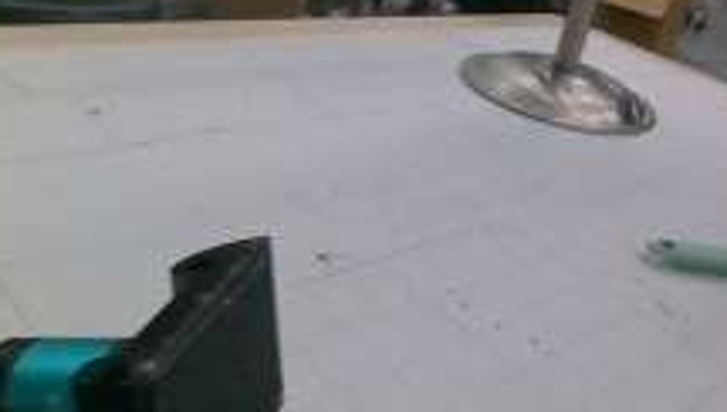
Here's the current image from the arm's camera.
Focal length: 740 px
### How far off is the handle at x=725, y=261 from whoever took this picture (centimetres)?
approximately 33.3 centimetres

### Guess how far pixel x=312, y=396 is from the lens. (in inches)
approximately 9.0 inches

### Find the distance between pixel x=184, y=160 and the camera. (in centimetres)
approximately 35.2 centimetres

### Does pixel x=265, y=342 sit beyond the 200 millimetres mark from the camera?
no

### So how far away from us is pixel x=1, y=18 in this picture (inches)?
approximately 45.5 inches

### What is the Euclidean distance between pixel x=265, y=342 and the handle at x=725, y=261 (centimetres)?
approximately 30.2 centimetres

